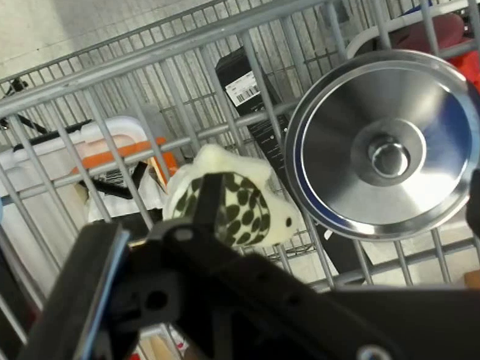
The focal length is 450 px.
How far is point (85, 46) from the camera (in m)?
0.95
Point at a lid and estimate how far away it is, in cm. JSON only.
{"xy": [348, 121], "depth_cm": 20.8}
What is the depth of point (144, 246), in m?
0.11
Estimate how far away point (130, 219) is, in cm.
64.8
